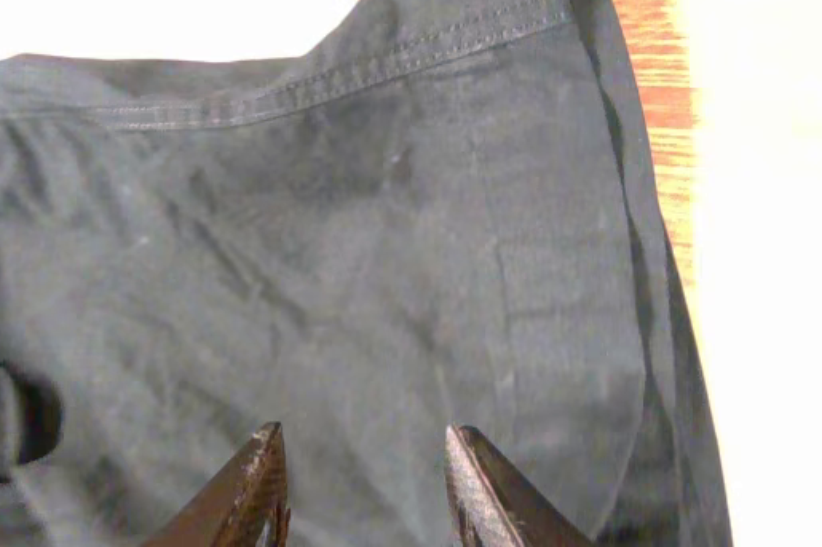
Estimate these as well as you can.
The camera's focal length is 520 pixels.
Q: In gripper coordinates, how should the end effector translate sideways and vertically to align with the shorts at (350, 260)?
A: 1.3 centimeters left, 2.3 centimeters down
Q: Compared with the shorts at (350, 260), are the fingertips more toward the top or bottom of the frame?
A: bottom
